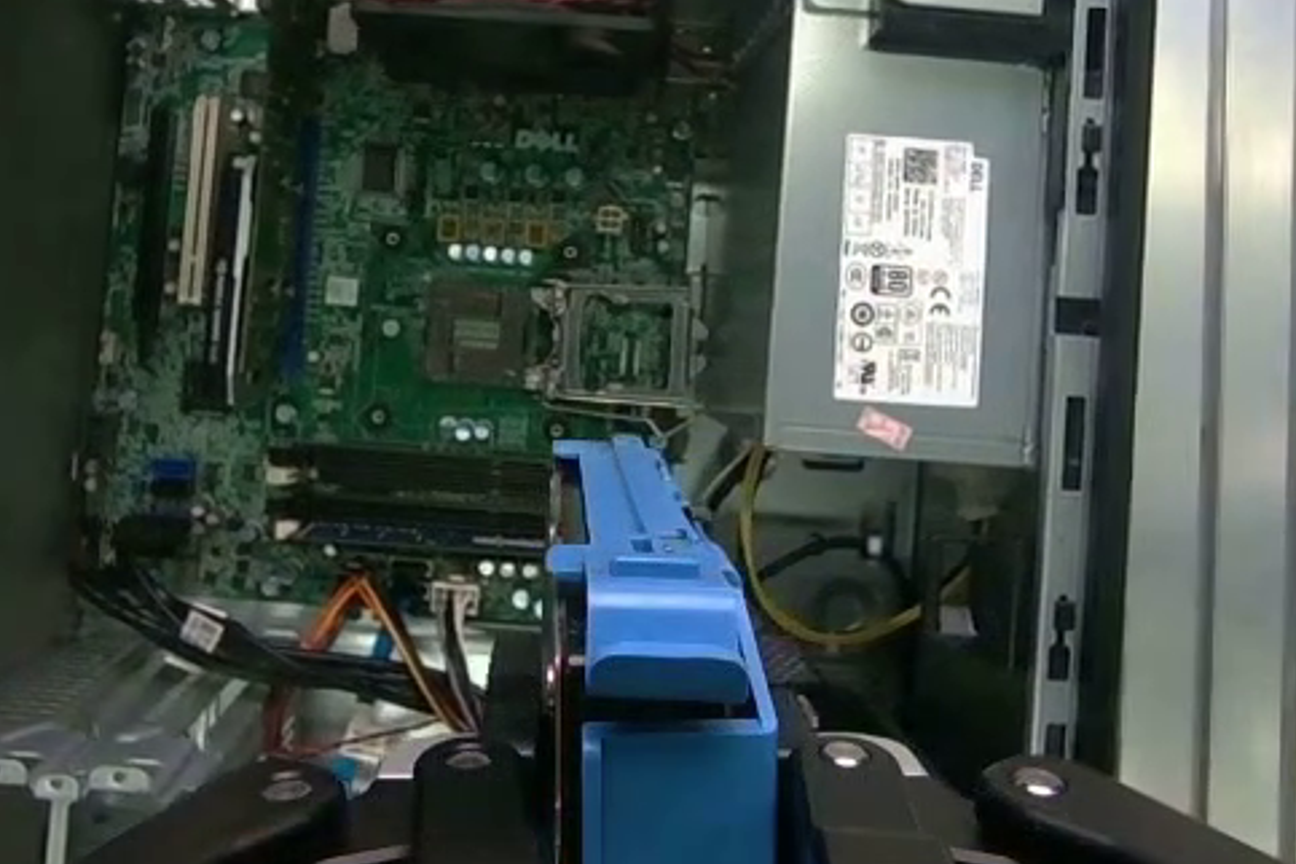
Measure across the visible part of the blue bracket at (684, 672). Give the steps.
True size ≈ 2.0 cm
Edges: (585, 683), (761, 664)
Size in the image = sqrt((761 - 585)^2 + (683 - 664)^2) = 177 px
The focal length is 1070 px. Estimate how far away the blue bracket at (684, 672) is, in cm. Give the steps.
Distance = focal length * true size / size in the image = 1070 * 2.0 / 177 = 12.1 cm
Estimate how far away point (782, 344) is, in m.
0.308
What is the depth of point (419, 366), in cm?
44.5
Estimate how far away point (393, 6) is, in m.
0.310
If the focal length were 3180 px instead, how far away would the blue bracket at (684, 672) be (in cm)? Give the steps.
Distance = focal length * true size / size in the image = 3180 * 2.0 / 177 = 35.9 cm
